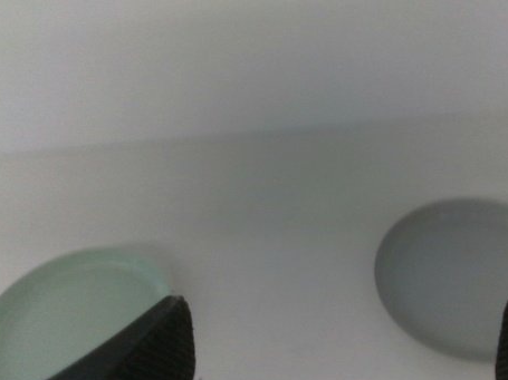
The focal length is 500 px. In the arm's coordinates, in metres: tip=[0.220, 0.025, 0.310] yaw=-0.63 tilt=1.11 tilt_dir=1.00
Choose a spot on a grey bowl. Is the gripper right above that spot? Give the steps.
Grey bowl: pixel (480, 276)
Where the gripper would land: below the image
Error right in the image ~ 0.110 m
Error up in the image ~ 0.215 m
Image right, in the arm's axes = (cos(yaw), sin(yaw)) = (cos(-0.63), sin(-0.63)) = (0.808, -0.589)
Image up, in the arm's axes = (-sin(yaw), cos(yaw)) = (0.589, 0.808)
Move = error right * image right + error up * image up = 0.110 * (0.808, -0.589) + 0.215 * (0.589, 0.808) = (0.216, 0.109) m
New position = tip + move = (0.220, 0.025) + (0.216, 0.109) = (0.436, 0.134) m
Length of the move = sqrt(0.216**2 + 0.109**2) = 0.242 m
Lined up (within 0.02 m)? 0.242 >= 0.02, so no
